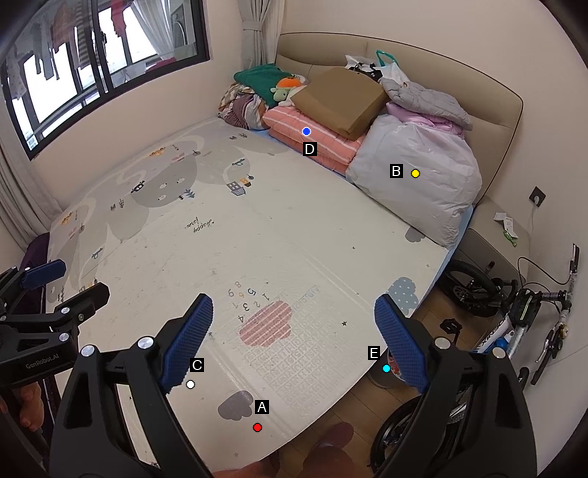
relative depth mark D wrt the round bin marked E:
27.3 centimeters
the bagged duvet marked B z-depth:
66.7 centimeters
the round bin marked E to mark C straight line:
67.5 centimeters
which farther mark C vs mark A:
mark C
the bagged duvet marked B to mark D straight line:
53.9 centimeters
